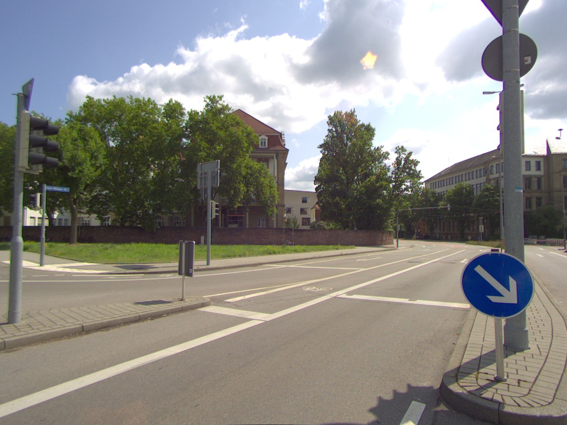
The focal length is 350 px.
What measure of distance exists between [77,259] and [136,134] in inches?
1242

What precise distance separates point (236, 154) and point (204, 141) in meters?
4.85

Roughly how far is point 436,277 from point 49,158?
10713 mm

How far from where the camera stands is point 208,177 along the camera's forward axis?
17726 mm

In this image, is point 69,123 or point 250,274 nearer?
point 250,274

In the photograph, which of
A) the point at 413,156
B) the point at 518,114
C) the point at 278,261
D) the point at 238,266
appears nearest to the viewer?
the point at 518,114

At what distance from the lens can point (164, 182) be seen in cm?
4154

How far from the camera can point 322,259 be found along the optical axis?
20739 mm

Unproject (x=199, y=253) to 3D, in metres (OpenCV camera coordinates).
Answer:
(-5.19, 2.42, 21.40)

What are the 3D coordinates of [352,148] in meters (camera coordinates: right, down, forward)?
(11.03, -9.94, 56.74)

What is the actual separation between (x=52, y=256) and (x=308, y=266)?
41.6 ft

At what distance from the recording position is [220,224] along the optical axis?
5676 cm

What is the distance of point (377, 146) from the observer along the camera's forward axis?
59.3 m

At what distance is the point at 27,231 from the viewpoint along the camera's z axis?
159 ft

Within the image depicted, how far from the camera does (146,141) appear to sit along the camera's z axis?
46850 mm

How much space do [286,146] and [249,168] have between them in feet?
47.6

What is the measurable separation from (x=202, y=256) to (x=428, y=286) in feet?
44.3

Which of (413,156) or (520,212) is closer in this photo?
(413,156)

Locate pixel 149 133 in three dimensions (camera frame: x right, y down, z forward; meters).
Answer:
(-19.94, -11.23, 51.18)

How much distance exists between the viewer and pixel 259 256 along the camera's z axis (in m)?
21.4

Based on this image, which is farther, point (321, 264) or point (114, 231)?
point (114, 231)

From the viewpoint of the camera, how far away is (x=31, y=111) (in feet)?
18.3

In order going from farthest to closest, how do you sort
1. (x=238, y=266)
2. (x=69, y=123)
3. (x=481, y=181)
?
(x=481, y=181) → (x=69, y=123) → (x=238, y=266)
